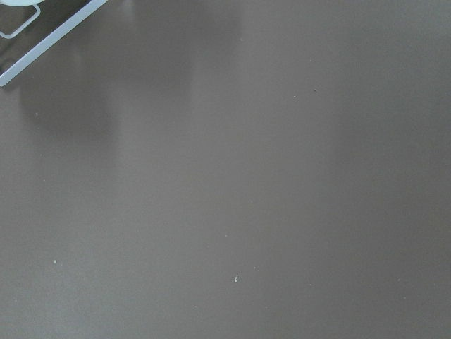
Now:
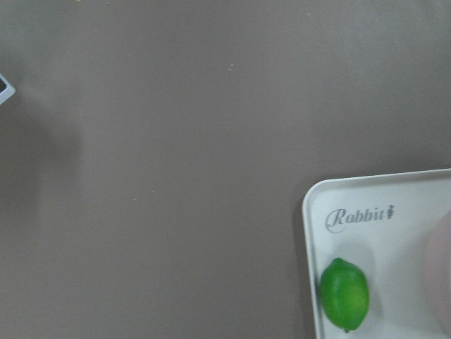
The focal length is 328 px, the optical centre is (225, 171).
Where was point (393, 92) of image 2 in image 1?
out of view
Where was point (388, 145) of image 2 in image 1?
out of view
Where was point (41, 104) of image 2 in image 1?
out of view
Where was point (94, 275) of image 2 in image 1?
[244, 168]
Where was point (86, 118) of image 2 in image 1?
out of view
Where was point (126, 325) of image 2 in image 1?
[272, 225]
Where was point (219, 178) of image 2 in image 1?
[396, 84]
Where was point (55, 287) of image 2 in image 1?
[203, 174]
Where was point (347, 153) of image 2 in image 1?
out of view
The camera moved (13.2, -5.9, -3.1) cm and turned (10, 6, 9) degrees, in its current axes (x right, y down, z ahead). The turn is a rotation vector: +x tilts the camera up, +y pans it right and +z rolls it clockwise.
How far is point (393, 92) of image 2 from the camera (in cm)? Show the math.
In image 1: out of view, so can't triangulate
Depth by eye ≈ 42.8 cm
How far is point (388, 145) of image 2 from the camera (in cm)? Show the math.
In image 1: out of view, so can't triangulate
Depth by eye ≈ 41.4 cm
